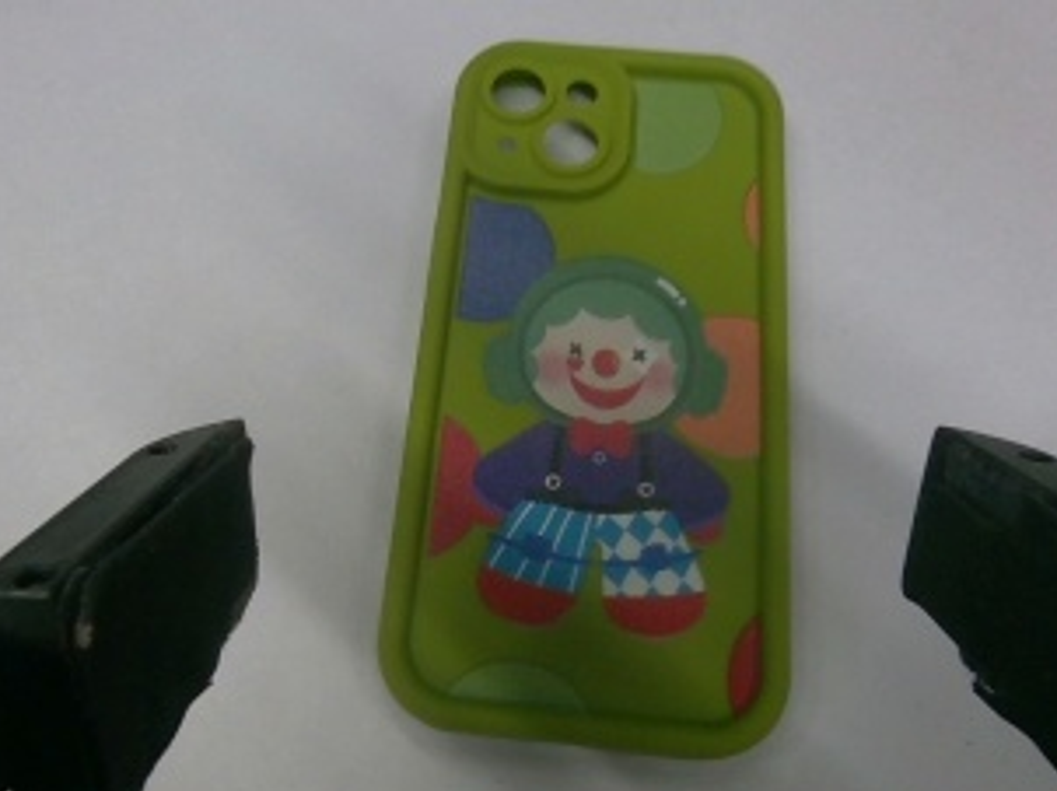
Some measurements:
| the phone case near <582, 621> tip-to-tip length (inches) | 5.9 |
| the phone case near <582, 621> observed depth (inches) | 5.6 |
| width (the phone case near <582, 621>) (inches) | 2.9 |
